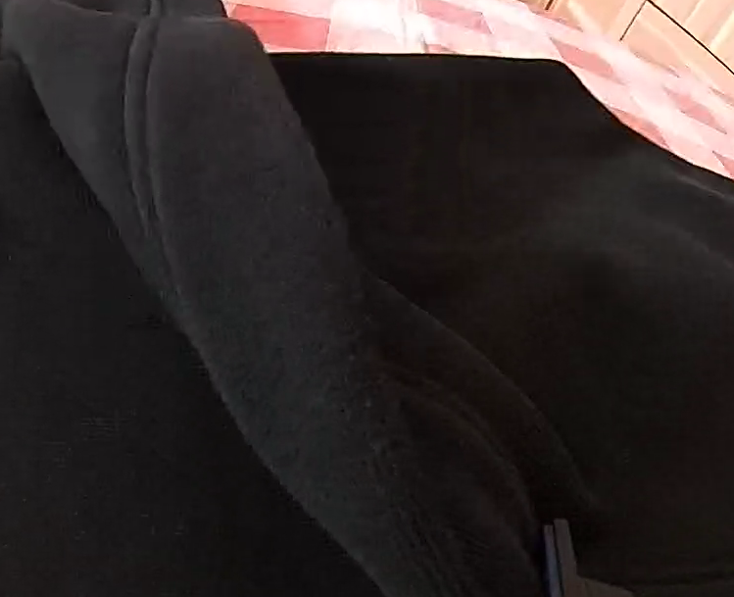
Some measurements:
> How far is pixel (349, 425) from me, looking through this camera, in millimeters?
~95 mm.
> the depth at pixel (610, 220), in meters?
~0.212 m.
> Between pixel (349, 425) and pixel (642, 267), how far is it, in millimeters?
~141 mm.
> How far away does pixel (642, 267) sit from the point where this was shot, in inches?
~7.6 in.
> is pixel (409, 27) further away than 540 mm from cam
Nope.
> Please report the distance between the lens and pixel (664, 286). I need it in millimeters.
~189 mm.
